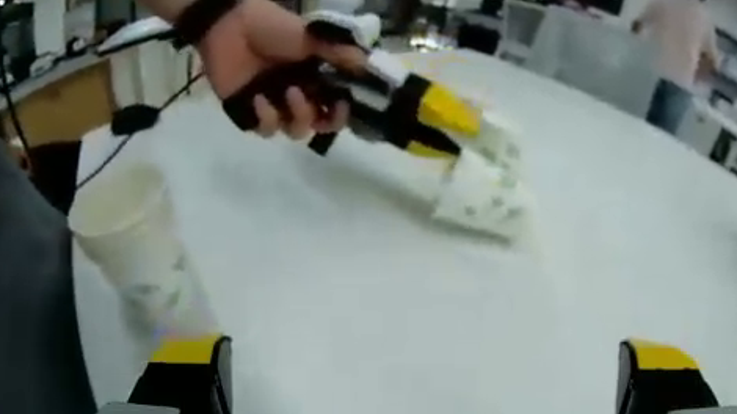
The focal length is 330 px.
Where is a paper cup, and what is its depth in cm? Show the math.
Position in the image: (483, 195)
Endpoints: (475, 229), (496, 165)
Apparent size = sqrt((496 - 475)^2 + (229 - 165)^2) = 67 px
Actual size ≈ 5.9 cm
Distance = focal length * actual size / apparent size = 330 * 5.9 / 67 = 29.1 cm
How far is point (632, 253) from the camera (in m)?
0.318
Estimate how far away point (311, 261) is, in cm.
25.3
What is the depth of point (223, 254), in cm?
23.8
